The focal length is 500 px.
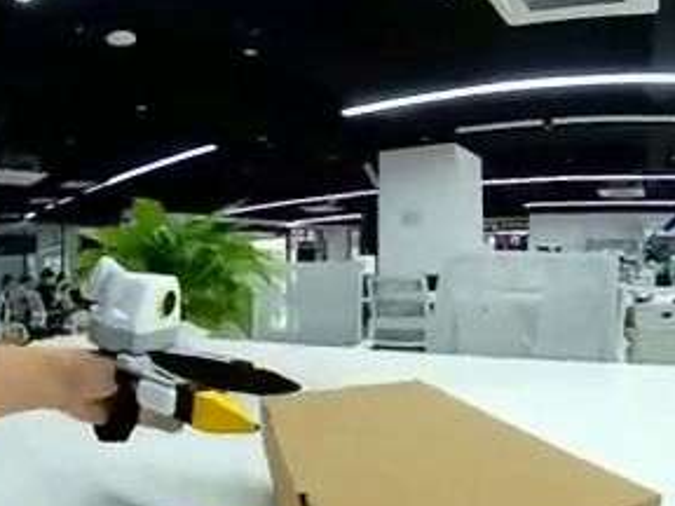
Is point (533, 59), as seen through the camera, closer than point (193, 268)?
No

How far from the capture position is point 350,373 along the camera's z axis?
0.96 m

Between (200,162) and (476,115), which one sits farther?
(200,162)

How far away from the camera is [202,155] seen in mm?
5416

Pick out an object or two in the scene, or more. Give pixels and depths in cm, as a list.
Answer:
- potted plant (186, 256): 79.1 cm

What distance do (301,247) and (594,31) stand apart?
3.54 m

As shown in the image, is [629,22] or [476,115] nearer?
[629,22]

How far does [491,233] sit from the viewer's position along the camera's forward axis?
4960 millimetres

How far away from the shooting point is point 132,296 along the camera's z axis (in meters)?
0.38

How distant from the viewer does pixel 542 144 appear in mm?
4956

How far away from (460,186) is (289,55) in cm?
216.8

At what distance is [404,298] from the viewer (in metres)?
3.60

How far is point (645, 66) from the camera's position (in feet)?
10.22

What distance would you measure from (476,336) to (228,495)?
853 millimetres

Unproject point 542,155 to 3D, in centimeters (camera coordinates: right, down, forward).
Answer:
(219.6, -111.7, 501.3)

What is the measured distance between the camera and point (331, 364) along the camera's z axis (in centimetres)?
105.6

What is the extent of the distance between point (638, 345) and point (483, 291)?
215.1 centimetres

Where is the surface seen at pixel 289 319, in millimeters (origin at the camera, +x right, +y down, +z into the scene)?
(-207, 281, 2094)
